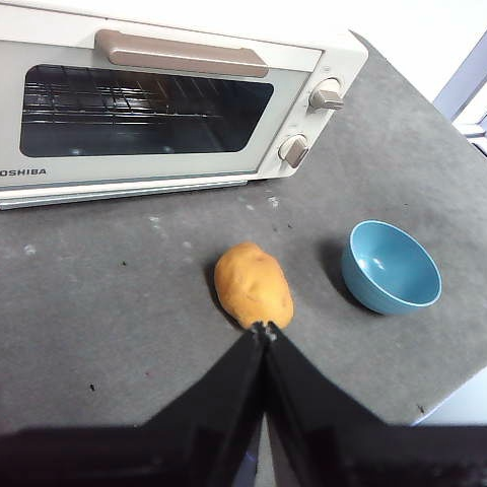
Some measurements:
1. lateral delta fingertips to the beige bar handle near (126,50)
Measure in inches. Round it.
4 inches to the left, approximately.
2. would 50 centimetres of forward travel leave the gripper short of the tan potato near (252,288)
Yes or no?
No
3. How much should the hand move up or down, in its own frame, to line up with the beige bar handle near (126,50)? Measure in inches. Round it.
Move the gripper 3 inches up.
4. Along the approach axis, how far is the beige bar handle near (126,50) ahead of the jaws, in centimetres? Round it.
23 centimetres or so.
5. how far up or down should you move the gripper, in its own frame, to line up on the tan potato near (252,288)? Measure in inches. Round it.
You'd move 5 inches down.
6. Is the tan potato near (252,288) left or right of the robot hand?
It's left for the tan potato near (252,288).
